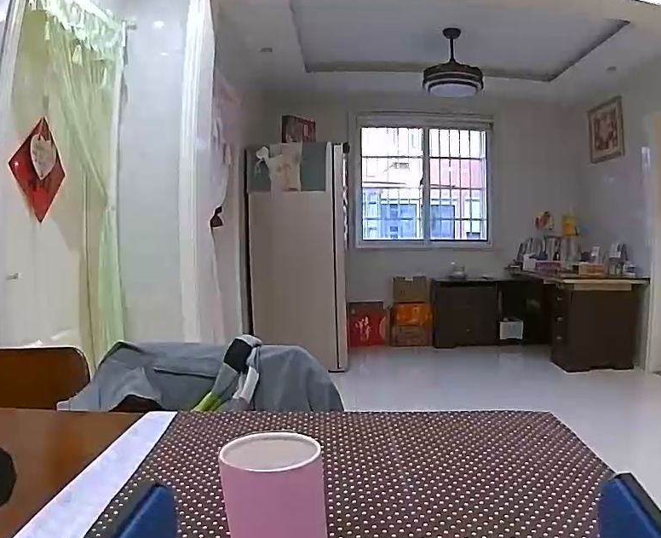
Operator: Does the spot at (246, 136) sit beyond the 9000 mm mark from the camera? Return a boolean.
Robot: False
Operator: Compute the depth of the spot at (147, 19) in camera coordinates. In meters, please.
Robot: 2.538 m.
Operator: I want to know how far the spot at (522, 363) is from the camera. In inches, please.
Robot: 159.1 in.
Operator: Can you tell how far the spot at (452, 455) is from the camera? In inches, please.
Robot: 24.4 in.
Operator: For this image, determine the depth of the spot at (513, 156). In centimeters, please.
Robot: 516.0 cm.
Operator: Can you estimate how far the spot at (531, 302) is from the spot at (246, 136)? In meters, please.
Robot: 2.975 m.
